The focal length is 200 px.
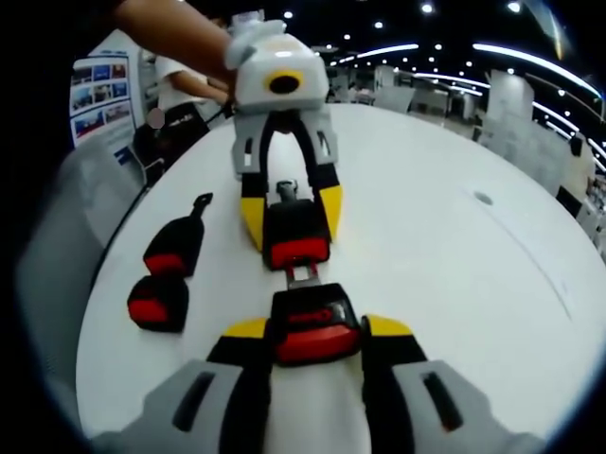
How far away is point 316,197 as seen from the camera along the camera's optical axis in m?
0.176

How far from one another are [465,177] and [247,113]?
40.1cm

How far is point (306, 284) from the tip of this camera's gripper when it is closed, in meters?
0.030

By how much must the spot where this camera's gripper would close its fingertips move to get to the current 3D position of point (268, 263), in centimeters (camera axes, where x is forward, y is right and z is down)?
(3.4, -3.9, -3.6)

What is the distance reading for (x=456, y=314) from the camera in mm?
115

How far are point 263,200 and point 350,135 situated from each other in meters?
0.436

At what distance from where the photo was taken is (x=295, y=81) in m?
0.113

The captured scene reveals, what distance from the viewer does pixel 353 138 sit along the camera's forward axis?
470mm

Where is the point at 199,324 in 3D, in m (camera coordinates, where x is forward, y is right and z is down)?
(0.121, -0.084, 0.070)

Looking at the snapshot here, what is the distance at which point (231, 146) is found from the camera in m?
0.485

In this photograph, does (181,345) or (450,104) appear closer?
(181,345)

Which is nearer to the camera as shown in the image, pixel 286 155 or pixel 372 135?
pixel 286 155

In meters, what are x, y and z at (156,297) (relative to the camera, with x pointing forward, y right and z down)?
(0.104, -0.109, 0.046)

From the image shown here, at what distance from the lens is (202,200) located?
254 millimetres

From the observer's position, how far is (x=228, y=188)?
280mm

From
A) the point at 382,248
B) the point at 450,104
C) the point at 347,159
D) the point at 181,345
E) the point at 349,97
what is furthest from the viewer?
the point at 349,97

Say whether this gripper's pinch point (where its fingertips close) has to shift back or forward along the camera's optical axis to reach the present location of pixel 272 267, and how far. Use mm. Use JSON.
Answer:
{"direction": "forward", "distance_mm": 31}

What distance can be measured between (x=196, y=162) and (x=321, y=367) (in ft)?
1.630

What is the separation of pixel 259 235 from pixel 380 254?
10.6 cm

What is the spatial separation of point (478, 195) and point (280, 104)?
13.28 inches

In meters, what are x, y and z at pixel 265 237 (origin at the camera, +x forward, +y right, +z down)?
(0.161, -0.038, 0.005)

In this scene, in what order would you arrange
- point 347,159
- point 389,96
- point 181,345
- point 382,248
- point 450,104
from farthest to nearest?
point 450,104 > point 389,96 > point 347,159 > point 382,248 > point 181,345

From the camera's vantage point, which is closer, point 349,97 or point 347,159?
point 347,159

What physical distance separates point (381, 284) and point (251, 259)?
0.366ft

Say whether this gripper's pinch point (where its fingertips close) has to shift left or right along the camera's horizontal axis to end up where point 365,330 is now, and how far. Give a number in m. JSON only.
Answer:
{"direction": "right", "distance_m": 0.024}

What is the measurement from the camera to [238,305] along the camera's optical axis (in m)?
0.136

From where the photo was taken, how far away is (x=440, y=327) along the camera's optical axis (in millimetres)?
110
